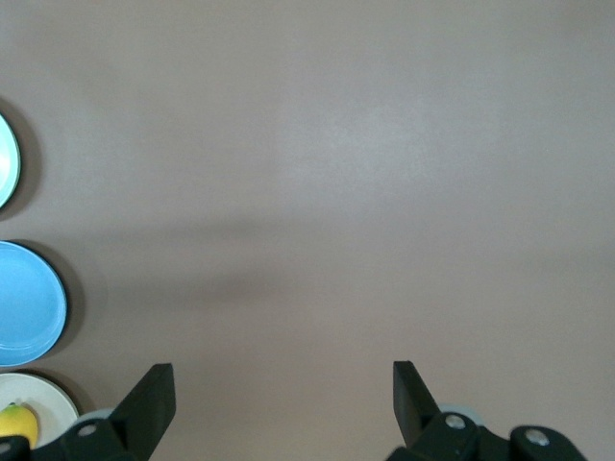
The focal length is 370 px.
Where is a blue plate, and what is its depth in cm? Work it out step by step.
Pixel: (33, 297)
Opposite edges: (33, 253), (33, 359)
Apparent span = 359 − 253 = 106 px
True span ≈ 16.8 cm
Depth = focal length × true span ÷ apparent span = 370 × 16.8 ÷ 106 = 58.6 cm
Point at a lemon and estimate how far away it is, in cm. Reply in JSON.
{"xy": [17, 420], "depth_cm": 56.9}
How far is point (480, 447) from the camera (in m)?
0.098
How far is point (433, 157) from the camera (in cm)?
55.8
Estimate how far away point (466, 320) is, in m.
0.593
